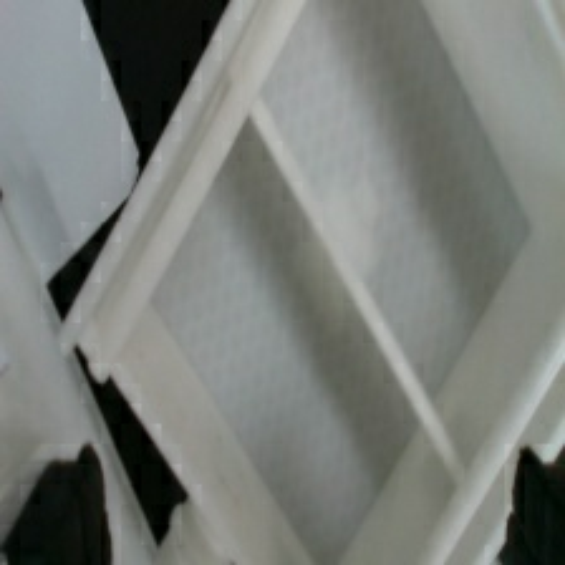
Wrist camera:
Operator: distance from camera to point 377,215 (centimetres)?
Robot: Somewhere near 17.0 cm.
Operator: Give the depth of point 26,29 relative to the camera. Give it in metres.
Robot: Looks like 0.152 m.
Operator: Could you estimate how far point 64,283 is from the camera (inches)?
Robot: The depth is 6.4 in.
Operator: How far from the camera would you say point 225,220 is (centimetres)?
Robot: The depth is 16.4 cm.
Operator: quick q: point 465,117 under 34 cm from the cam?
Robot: yes
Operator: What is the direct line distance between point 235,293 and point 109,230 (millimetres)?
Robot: That's roughly 53 mm.
